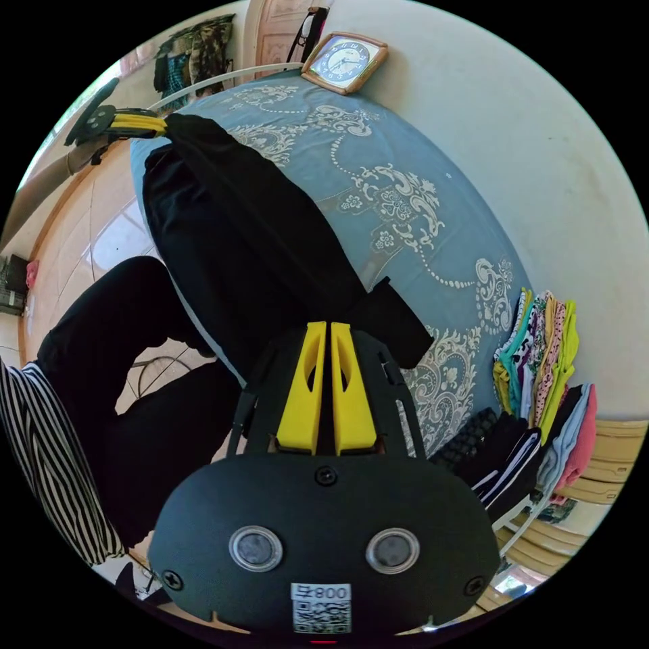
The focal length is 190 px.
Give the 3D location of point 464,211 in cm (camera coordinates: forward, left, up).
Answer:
(42.2, -43.7, 36.5)

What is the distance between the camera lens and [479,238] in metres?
0.425

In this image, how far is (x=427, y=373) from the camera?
0.349 meters

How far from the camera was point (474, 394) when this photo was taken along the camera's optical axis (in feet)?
1.226

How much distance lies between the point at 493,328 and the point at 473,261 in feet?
0.633

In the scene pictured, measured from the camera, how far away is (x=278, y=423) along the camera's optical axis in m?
0.064

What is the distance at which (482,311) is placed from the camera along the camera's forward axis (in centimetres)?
39.8

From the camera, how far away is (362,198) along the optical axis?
0.356 metres

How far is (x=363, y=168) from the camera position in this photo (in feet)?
1.201

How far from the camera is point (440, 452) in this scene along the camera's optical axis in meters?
0.336

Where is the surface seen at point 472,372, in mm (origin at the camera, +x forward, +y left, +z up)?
(375, -366, -104)

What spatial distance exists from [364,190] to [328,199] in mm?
98

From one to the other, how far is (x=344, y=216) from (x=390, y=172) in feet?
0.765

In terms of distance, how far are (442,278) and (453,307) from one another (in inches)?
2.76

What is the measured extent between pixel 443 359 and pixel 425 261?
0.218 metres

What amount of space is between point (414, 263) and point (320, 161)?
0.327 metres

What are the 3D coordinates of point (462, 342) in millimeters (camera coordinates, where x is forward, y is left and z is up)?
(370, -319, -28)

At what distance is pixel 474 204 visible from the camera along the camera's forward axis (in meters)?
0.440
